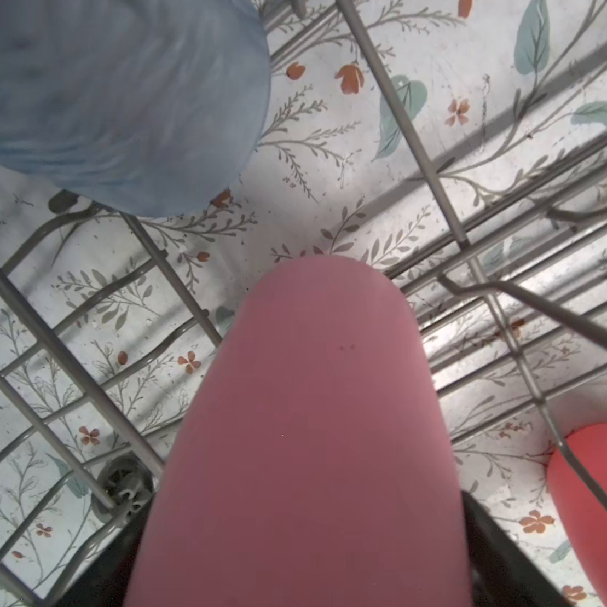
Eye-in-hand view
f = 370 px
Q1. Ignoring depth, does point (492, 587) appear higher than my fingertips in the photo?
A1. No.

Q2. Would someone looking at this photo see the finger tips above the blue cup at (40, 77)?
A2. No.

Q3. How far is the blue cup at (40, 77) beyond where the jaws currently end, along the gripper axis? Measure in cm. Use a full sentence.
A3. The along-axis distance from the fingertips to the blue cup at (40, 77) works out to 0.8 cm.

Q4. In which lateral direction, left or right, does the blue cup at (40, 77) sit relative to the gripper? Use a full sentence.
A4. For alignment with the blue cup at (40, 77), the direction of travel is left.

